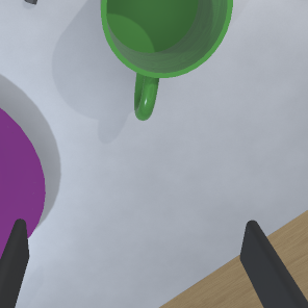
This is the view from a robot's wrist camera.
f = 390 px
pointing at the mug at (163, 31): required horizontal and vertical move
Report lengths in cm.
right: 3.2 centimetres / up: 4.7 centimetres
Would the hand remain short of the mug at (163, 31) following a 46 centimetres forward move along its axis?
no
